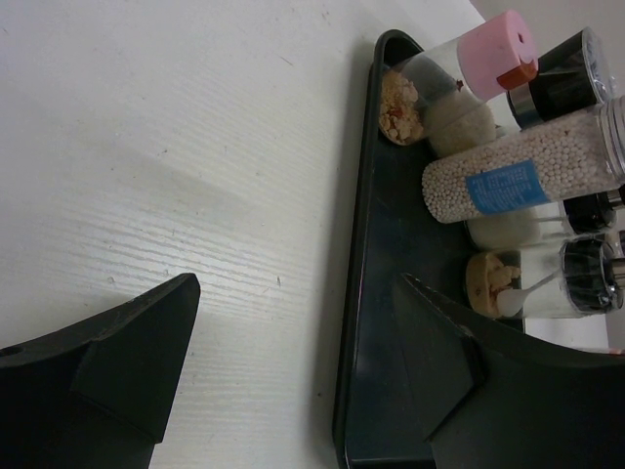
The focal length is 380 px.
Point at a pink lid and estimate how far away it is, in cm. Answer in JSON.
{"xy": [498, 53], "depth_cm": 23.6}
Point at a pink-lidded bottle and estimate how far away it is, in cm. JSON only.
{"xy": [447, 80], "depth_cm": 26.4}
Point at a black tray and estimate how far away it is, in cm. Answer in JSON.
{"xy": [397, 238], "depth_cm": 30.3}
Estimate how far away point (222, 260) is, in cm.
20.3
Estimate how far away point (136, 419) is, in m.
0.10
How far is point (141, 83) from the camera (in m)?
0.19
